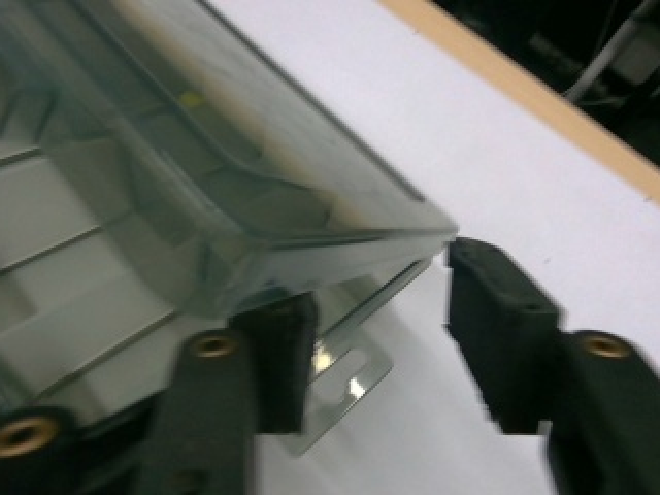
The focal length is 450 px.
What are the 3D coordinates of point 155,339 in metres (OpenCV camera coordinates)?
(-0.062, 0.033, 0.161)

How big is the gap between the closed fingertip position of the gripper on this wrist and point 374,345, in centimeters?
3.9

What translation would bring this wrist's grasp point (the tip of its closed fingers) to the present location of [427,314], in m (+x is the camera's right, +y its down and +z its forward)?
(0.030, 0.023, 0.084)

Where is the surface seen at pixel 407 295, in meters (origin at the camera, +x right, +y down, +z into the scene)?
(0.035, 0.022, 0.199)

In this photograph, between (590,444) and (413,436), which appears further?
(413,436)

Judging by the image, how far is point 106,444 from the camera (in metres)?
0.062

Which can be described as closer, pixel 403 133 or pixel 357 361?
pixel 357 361

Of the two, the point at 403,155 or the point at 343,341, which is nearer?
the point at 343,341

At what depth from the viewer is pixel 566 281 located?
227mm

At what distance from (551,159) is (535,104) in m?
0.108

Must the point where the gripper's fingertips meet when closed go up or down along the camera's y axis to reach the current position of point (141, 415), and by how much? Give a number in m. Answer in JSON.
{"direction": "down", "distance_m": 0.018}

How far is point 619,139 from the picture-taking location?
2.699ft

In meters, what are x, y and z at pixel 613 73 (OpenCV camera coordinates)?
(0.914, -0.562, 1.402)

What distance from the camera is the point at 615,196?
27.8 centimetres

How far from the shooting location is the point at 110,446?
6.2cm

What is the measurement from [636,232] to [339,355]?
0.742ft

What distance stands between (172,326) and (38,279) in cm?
5.1

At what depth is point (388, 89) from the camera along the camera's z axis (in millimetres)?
286

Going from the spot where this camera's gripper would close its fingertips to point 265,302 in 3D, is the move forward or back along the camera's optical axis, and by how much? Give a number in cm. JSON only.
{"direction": "back", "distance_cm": 3.4}

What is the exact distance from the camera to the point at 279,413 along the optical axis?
7.8cm

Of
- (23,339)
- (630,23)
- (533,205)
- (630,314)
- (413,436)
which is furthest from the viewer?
(630,23)

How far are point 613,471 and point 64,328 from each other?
5.15 inches

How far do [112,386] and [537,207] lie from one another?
0.753 ft

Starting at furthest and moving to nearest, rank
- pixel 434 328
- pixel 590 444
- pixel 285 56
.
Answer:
pixel 285 56, pixel 434 328, pixel 590 444

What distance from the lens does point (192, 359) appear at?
0.221ft

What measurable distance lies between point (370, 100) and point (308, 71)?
0.042 m

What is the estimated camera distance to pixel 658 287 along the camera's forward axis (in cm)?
24.1
